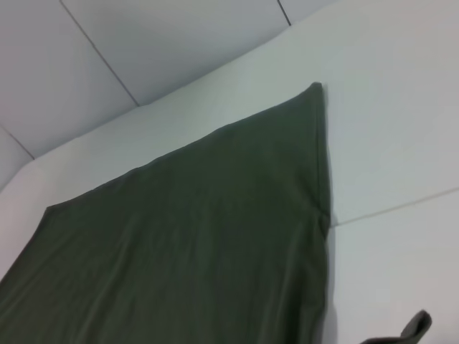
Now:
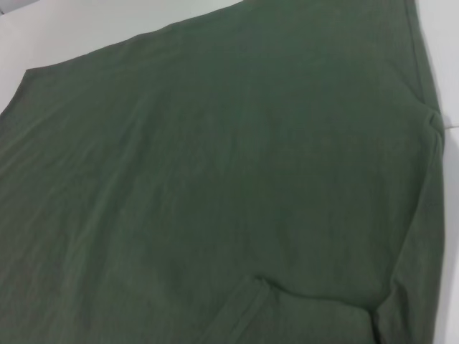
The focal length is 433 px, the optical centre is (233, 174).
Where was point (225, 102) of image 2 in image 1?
[186, 220]
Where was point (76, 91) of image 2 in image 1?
[81, 222]
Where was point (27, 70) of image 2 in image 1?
[47, 207]
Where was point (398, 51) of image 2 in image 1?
[306, 167]
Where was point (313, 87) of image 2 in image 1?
[247, 202]
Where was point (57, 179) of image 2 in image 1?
[59, 299]
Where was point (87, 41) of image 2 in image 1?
[94, 178]
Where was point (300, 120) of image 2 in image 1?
[235, 230]
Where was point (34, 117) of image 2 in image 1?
[48, 248]
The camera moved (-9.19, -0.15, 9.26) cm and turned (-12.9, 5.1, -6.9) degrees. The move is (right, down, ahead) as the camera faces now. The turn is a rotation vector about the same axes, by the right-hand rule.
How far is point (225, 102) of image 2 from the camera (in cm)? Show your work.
Same point in image 1: (186, 220)
Lens distortion: small
Without the rotation = (186, 220) rotated by (12.9, -5.1, 6.9) degrees = (147, 114)
Shift in x = 147 - 225 = -78 px
Pixels from centre = 147 - 233 = -86 px
Depth = (focal length * move right - pixels from centre * move ahead) / shift = (433 * (-9.19) - (-86) * 9.26) / (-78) = (-3979.27 - (-796.36)) / (-78) = -3182.91 / (-78) = 40.8 cm
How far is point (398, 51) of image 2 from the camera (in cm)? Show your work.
Same point in image 1: (306, 167)
Lens distortion: small
Without the rotation = (306, 167) rotated by (12.9, -5.1, 6.9) degrees = (274, 75)
Shift in x = 274 - 398 = -124 px
Pixels from centre = 274 - 233 = 41 px
Depth = (focal length * move right - pixels from centre * move ahead) / shift = (433 * (-9.19) - 41 * 9.26) / (-124) = (-3979.27 - 379.66) / (-124) = -4358.93 / (-124) = 35.2 cm
